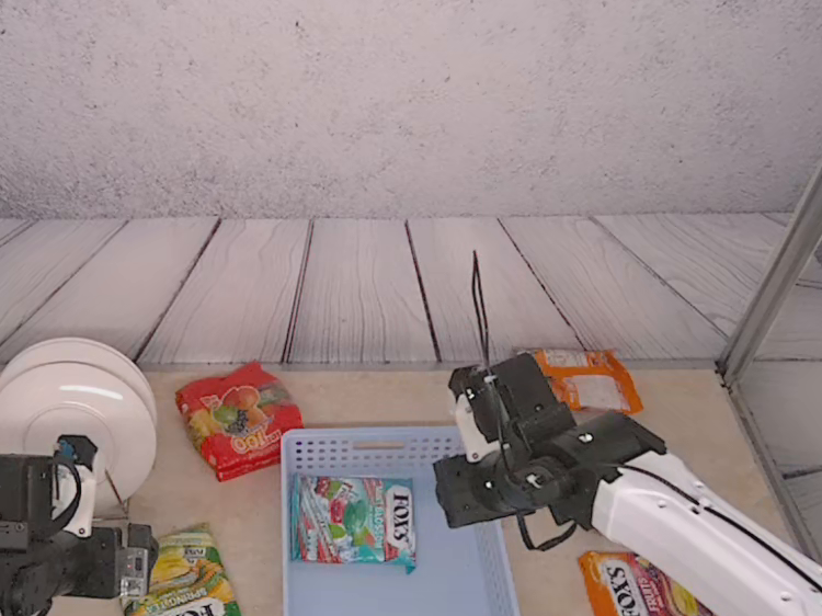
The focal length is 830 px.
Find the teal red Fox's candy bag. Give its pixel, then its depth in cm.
(346, 523), 103.3 cm
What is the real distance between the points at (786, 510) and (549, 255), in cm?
47.3
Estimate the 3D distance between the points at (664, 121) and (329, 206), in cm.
40.9
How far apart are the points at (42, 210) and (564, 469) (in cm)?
77.0
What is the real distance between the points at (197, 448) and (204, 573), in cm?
18.8
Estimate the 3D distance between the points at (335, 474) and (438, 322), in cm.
29.0
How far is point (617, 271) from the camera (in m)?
1.14
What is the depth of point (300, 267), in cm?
113.6
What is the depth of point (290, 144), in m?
1.00
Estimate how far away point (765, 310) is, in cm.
115.9
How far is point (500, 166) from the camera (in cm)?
102.0
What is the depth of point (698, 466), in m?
1.12
